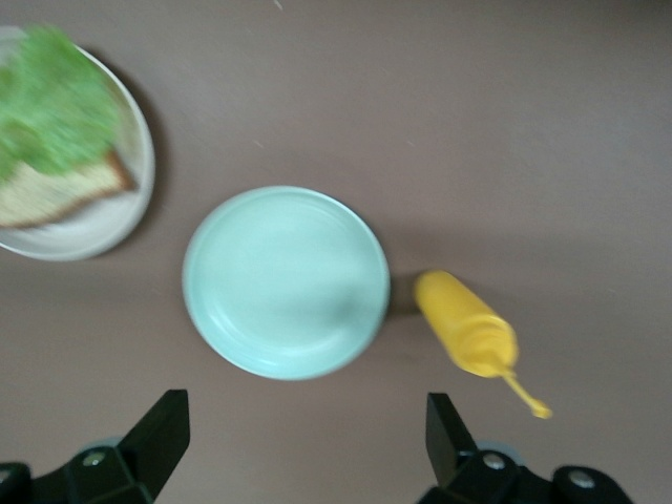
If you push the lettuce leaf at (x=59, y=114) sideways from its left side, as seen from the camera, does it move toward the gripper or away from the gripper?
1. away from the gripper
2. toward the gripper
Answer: 2. toward the gripper
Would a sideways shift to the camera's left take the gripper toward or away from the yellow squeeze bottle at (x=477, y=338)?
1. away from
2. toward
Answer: 1. away from
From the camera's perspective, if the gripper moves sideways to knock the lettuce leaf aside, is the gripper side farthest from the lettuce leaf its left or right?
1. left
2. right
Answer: 2. right
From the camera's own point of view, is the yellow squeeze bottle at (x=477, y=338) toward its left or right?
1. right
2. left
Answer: 1. right
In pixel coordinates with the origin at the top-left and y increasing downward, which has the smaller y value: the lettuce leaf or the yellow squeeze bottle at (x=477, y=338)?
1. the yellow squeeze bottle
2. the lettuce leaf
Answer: 2. the lettuce leaf
